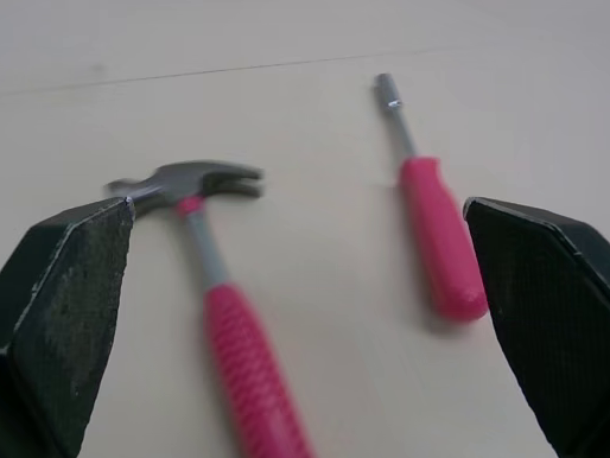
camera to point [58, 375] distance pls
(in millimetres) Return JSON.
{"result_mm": 62}
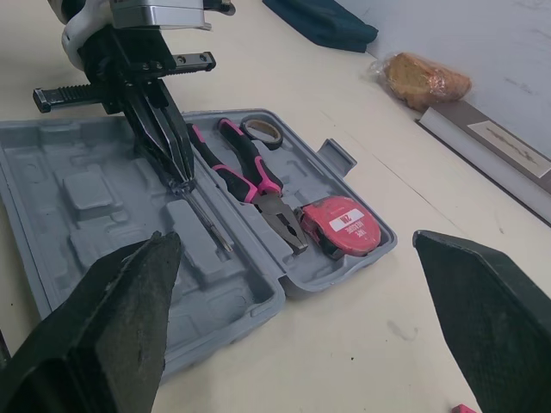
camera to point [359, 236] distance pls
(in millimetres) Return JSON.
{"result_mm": 265}
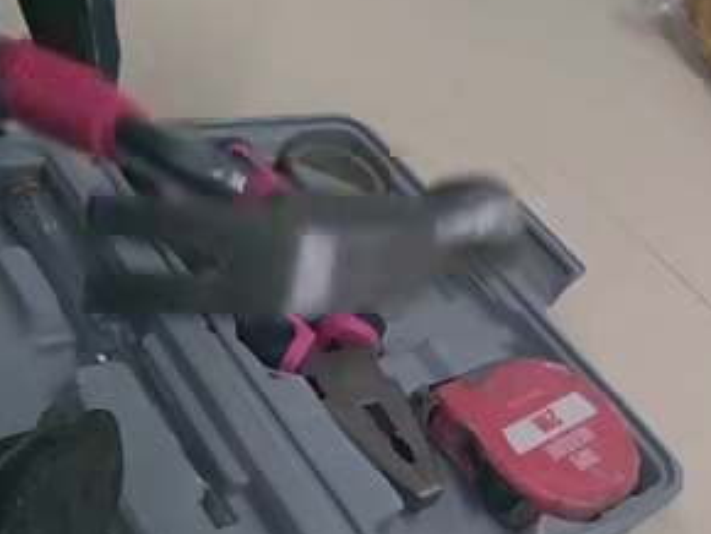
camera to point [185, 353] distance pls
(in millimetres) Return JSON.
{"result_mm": 264}
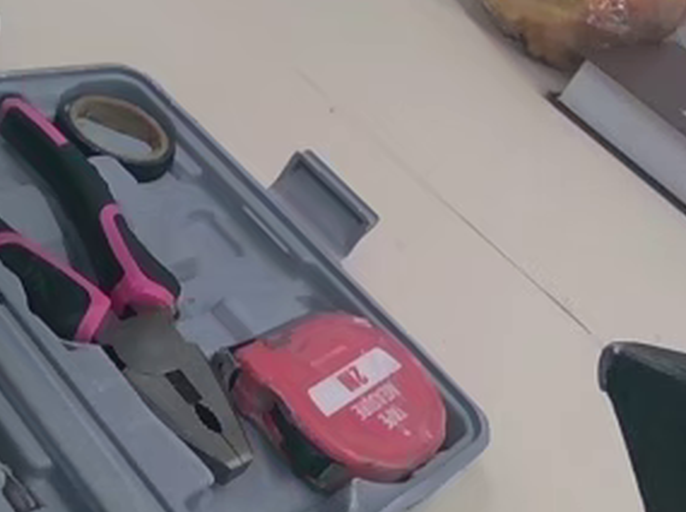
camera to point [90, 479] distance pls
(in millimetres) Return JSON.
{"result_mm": 216}
